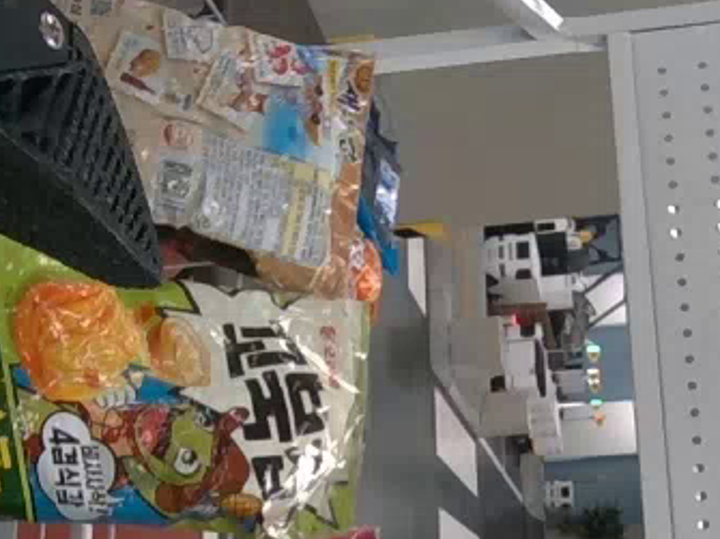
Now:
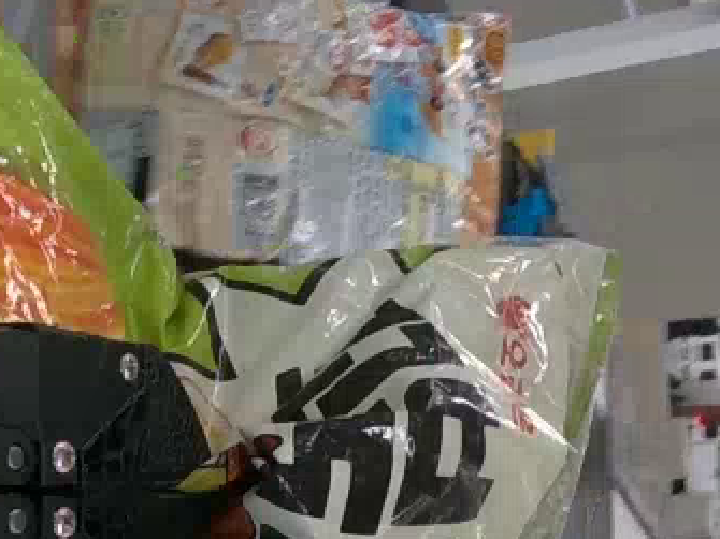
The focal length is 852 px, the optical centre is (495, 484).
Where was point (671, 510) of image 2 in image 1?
[491, 406]
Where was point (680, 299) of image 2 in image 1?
[495, 208]
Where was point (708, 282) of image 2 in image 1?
[520, 193]
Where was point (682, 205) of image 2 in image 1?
[496, 120]
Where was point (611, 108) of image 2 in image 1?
[428, 23]
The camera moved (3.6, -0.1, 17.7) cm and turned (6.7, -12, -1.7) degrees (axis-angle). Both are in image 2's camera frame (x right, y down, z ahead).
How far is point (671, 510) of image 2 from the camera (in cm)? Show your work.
In image 1: (491, 406)
Lens distortion: small
Corrected for the turn = (491, 406) rotated by (-6.7, 12, 1.7) degrees = (673, 508)
Shift in x = 673 - 671 = 2 px, too small to triangulate
Estimated depth: about 696.5 cm
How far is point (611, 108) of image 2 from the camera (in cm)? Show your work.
In image 1: (428, 23)
Lens distortion: too large to triangulate
Estimated depth: about 180.8 cm
